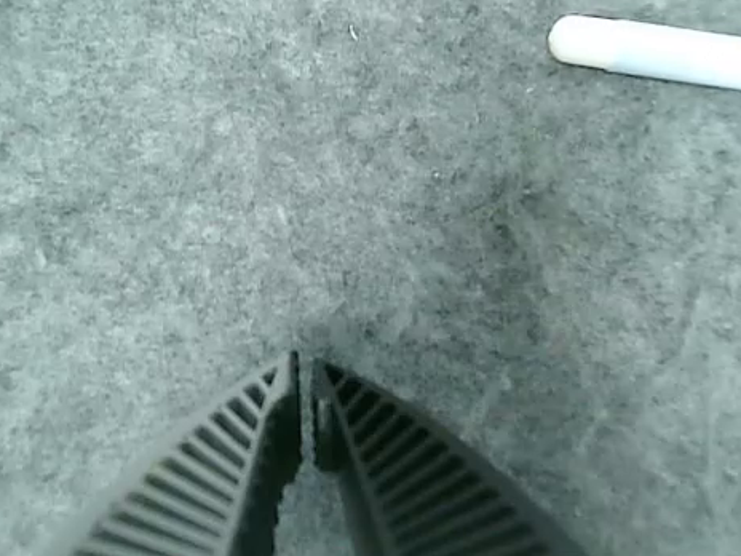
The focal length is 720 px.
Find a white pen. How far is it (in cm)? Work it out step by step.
Pixel: (705, 55)
Endpoints: (708, 85), (716, 33)
Size in the image = sqrt((716 - 708)**2 + (85 - 33)**2) = 53 px
Actual size ~ 1.3 cm
Distance = focal length * actual size / size in the image = 720 * 1.3 / 53 = 17.7 cm
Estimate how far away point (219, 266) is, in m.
0.158
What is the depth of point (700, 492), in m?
0.153
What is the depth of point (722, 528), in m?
0.151
